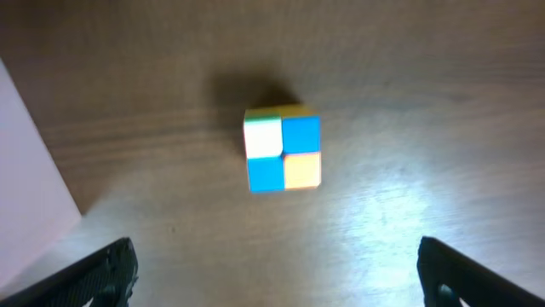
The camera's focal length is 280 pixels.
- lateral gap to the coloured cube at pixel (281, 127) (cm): right by 0.7
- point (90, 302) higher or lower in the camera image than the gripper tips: lower
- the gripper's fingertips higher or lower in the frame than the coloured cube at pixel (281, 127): lower
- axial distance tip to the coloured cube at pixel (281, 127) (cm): 9.9
